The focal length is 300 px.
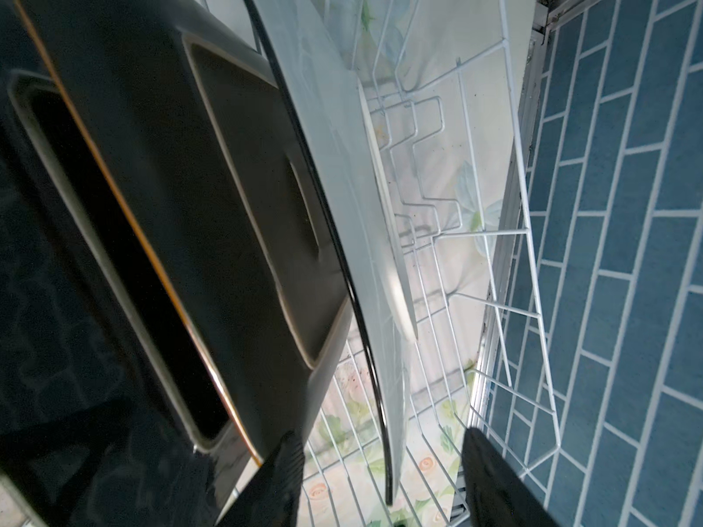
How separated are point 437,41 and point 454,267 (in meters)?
0.241

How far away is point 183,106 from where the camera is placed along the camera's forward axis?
0.356 ft

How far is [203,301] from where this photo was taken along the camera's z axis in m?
0.104

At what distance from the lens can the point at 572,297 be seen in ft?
1.156

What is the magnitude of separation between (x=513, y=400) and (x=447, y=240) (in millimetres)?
256

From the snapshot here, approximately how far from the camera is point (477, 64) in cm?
34.5

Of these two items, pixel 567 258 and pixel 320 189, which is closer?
pixel 320 189

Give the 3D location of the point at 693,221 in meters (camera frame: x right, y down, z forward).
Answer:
(0.316, -0.037, 0.246)

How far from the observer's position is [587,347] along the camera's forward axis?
0.328 metres

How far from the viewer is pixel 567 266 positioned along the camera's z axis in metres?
0.362

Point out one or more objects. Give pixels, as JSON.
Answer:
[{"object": "dark plate", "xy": [132, 229]}, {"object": "white black-rimmed plate", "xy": [337, 183]}]

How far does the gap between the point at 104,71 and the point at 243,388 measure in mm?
99

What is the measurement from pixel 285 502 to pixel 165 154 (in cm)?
9.9

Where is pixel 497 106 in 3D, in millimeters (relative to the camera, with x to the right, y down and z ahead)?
(182, -181, 360)

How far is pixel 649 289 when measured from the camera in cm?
27.3

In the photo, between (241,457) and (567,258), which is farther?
(567,258)

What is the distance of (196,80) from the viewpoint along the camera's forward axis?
0.115 metres

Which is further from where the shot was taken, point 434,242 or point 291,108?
point 434,242
